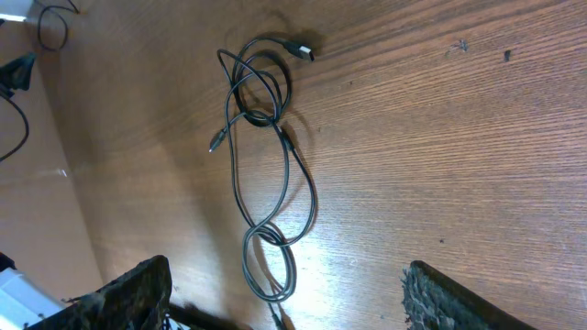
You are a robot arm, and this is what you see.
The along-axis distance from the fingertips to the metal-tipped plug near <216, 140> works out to 0.29 metres.
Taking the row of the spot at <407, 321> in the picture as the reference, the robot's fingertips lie above it.
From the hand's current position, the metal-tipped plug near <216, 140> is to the left.
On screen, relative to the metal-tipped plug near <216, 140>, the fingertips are lower.
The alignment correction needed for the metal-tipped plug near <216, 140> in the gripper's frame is 0.10 metres to the left and 0.06 metres down.
